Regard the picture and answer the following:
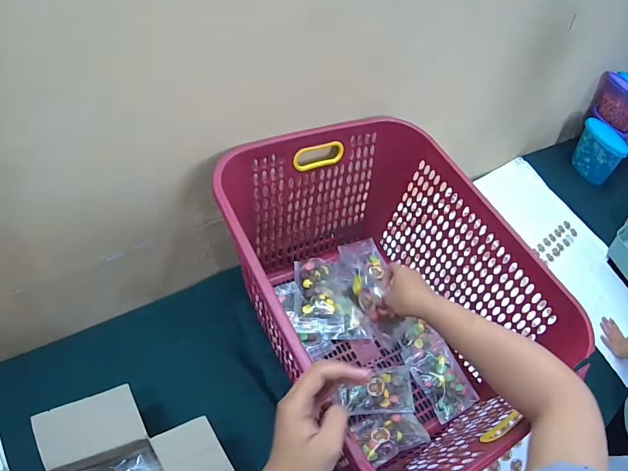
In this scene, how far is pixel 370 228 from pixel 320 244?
4.93 inches

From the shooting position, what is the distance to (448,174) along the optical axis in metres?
0.70

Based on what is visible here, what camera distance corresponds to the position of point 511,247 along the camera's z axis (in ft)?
2.00

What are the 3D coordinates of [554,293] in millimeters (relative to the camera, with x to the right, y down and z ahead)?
(385, 88, 539)

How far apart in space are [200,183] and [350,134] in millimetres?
286

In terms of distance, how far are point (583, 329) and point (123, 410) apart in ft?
2.37

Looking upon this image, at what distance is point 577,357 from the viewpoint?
469 mm

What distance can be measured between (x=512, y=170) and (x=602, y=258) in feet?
1.41

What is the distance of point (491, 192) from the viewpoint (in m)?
1.16

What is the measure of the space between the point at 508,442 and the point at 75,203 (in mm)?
699

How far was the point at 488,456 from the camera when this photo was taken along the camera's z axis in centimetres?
34.6

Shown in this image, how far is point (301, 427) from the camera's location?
0.982 feet

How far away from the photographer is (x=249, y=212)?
68.1 cm

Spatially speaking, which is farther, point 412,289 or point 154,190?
point 154,190

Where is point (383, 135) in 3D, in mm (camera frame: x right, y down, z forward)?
(137, -192, 744)

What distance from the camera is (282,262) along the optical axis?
829mm

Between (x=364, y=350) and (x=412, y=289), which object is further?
(x=364, y=350)

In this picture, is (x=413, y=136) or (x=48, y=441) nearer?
(x=48, y=441)

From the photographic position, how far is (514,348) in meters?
0.39

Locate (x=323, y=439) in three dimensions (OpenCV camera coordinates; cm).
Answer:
(1.2, 16.8, 29.7)

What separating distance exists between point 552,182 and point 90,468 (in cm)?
156.4
